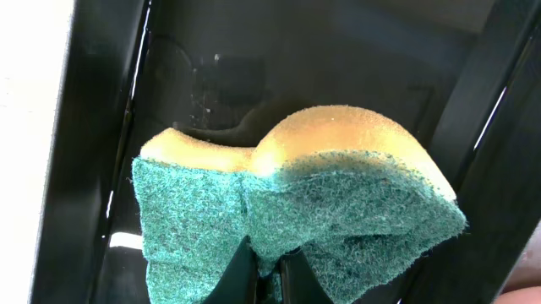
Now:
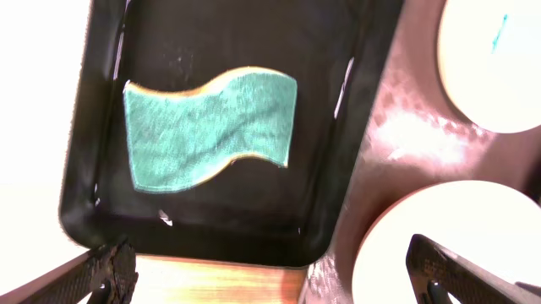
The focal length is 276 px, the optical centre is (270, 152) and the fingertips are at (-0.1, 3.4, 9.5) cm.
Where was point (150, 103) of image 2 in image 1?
[177, 183]
